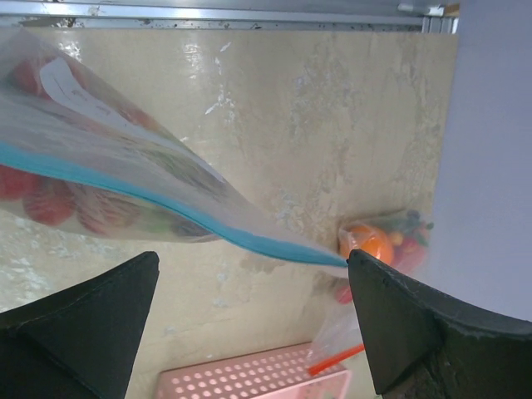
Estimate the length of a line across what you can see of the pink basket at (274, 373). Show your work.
True size: about 27.1 cm
Edge pixels: (167, 371), (349, 371)
Size in the image = 349 - 167 = 182 px
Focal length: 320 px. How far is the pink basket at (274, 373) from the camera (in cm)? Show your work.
Distance from the camera = focal length * true size / size in the image = 320 * 27.1 / 182 = 47.6 cm
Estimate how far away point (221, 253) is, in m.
0.41
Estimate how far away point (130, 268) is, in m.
0.12
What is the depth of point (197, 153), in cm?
35.2
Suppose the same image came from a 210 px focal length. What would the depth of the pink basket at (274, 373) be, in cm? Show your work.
Distance from the camera = focal length * true size / size in the image = 210 * 27.1 / 182 = 31.3 cm
